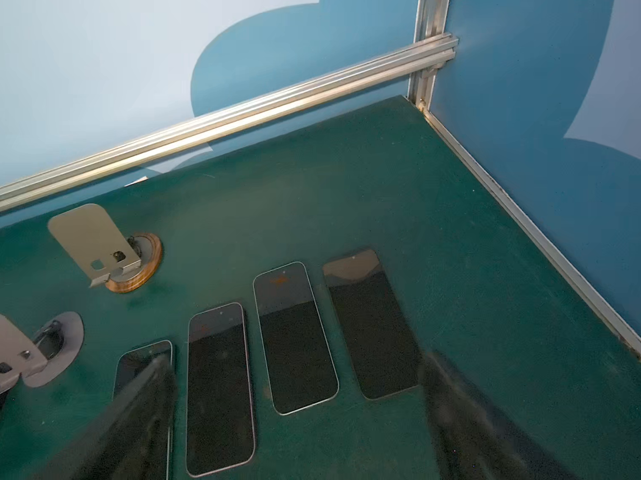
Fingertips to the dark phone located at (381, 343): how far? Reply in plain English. Distance from the fingertips to the dark phone located at (381, 343): 0.245 m.
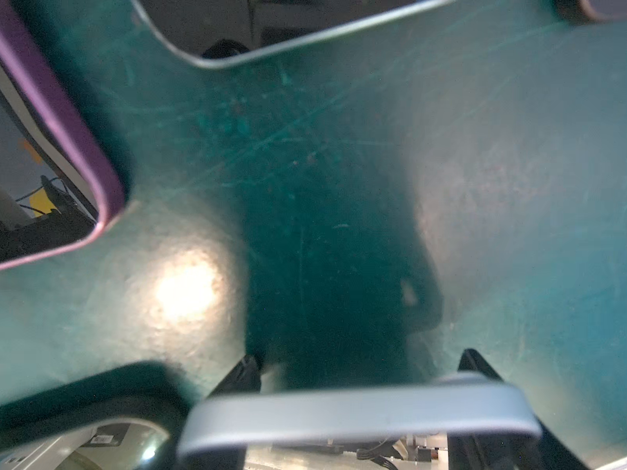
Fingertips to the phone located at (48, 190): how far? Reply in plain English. Distance from the fingertips to the phone located at (48, 190): 0.093 m.
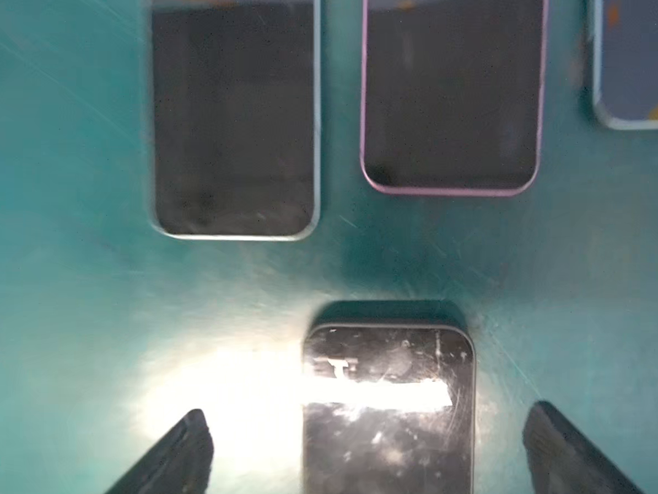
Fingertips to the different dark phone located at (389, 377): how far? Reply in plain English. Distance from the fingertips to the different dark phone located at (389, 377): 0.062 m.
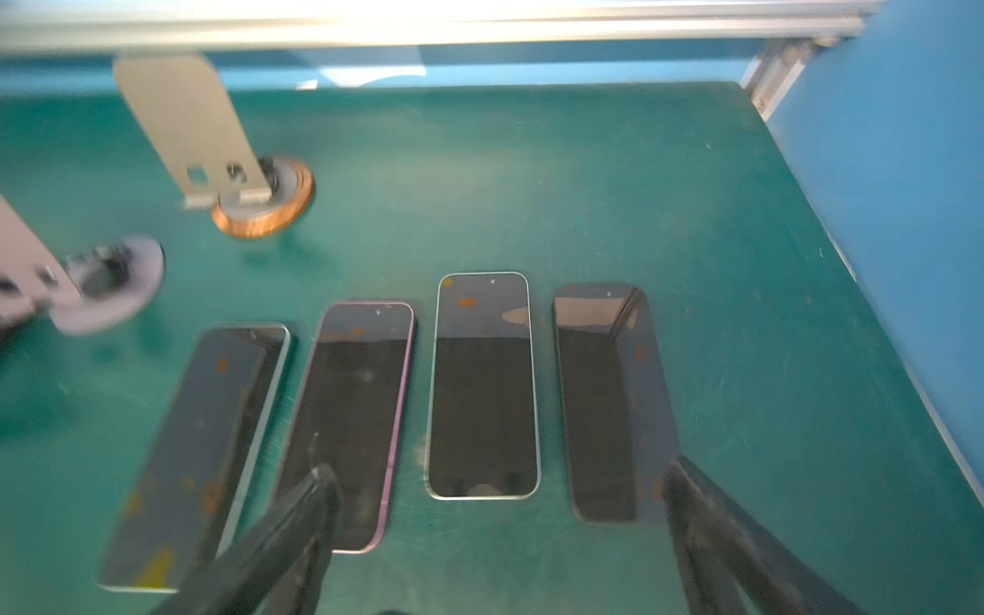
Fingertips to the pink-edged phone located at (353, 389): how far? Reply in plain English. Distance from the fingertips to the pink-edged phone: 0.176 m.
